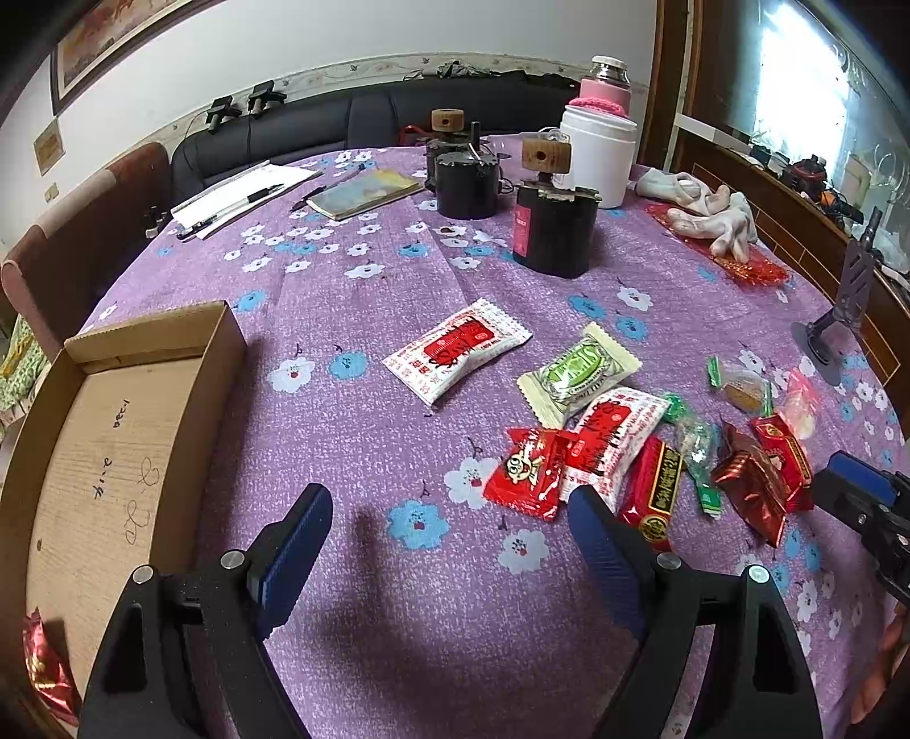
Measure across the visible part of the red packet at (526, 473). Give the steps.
Physical span ~ 3.3 cm
Opposite edges: (517, 510), (539, 429)
Span in pixels = sqrt((539 - 517)**2 + (510 - 429)**2) = 84 px
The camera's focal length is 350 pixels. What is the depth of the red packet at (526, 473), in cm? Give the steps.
Depth = focal length * physical span / span in pixels = 350 * 3.3 / 84 = 13.8 cm
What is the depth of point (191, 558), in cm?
10.8
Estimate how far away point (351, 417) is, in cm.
15.9
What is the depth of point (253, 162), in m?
0.95
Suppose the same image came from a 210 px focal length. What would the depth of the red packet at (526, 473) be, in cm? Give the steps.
Depth = focal length * physical span / span in pixels = 210 * 3.3 / 84 = 8.2 cm
